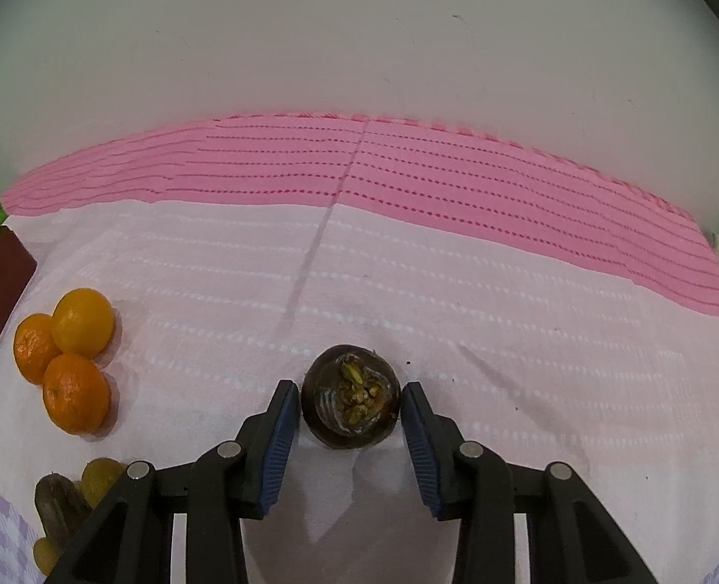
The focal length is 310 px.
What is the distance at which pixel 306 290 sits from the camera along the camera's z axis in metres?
0.169

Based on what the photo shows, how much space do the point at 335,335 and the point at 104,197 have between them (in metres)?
0.283

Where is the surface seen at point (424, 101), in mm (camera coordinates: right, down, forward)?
(69, -201, 283)

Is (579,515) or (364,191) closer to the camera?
(579,515)

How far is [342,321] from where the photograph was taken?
0.158 meters

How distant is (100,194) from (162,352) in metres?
0.231

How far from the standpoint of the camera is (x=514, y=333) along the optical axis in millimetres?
161

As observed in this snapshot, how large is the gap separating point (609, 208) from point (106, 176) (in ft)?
1.796

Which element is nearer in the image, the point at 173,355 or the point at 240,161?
the point at 173,355

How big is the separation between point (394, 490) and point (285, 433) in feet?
0.184

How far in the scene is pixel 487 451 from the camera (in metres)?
0.075

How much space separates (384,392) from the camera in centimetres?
11.4

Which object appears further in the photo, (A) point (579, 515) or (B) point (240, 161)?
(B) point (240, 161)

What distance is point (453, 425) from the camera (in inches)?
3.67

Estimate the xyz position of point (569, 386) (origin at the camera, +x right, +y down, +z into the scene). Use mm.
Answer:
(118, 50, 142)

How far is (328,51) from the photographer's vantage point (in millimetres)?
250

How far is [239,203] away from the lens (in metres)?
0.215

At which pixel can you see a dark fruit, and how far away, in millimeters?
[350, 404], 109 millimeters
